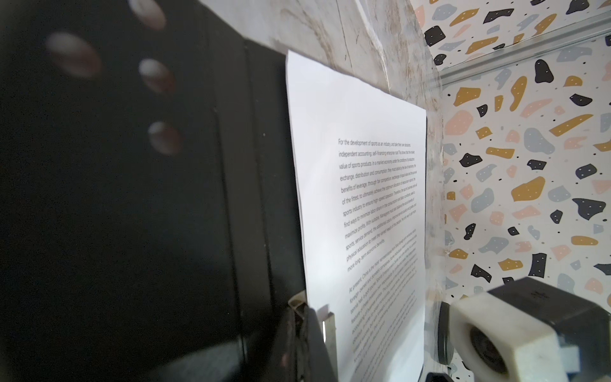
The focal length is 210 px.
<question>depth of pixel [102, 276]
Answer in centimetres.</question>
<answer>5.0cm</answer>
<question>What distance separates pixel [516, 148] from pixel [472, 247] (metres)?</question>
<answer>0.238m</answer>
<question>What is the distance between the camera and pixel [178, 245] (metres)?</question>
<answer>0.062m</answer>
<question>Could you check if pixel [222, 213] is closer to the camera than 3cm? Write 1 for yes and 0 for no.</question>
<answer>0</answer>
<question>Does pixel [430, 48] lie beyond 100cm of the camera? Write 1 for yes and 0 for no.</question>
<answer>0</answer>
